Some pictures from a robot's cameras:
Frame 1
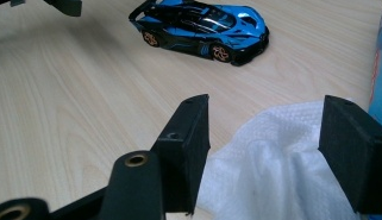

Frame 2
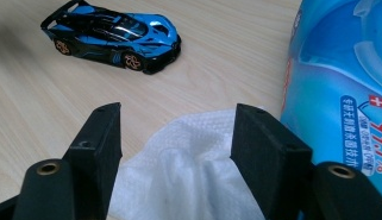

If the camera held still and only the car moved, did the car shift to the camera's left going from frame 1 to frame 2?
Yes.
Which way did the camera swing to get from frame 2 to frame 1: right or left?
Left.
